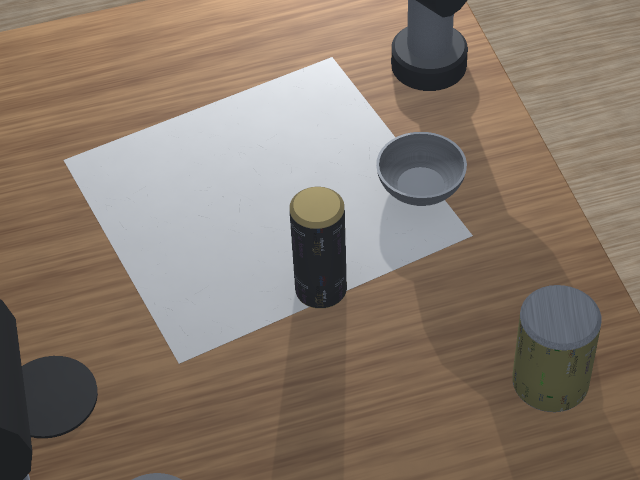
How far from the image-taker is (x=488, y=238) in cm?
152.8

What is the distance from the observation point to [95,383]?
1420 millimetres

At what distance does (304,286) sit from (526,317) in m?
0.241

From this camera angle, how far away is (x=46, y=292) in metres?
1.500

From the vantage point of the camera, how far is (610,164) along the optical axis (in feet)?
9.343

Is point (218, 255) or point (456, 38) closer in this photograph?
point (218, 255)

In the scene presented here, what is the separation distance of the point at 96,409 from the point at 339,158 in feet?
1.324

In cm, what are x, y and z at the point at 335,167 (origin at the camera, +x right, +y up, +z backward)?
(1.7, 8.0, -160.0)

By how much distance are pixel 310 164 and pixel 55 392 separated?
389 mm

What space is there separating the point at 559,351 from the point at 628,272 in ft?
4.635

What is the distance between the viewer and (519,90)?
117.65 inches

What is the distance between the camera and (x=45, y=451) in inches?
54.18

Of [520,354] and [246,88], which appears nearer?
[520,354]

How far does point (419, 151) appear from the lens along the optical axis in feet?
5.215

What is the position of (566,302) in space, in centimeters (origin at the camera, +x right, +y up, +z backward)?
(22.6, -5.7, -133.2)

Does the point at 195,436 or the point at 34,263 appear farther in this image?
the point at 34,263

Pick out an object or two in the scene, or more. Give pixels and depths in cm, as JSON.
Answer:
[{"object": "can", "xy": [318, 246], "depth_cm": 139.4}, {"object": "coaster", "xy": [58, 395], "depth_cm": 141.2}]

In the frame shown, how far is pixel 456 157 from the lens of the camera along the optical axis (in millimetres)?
1568
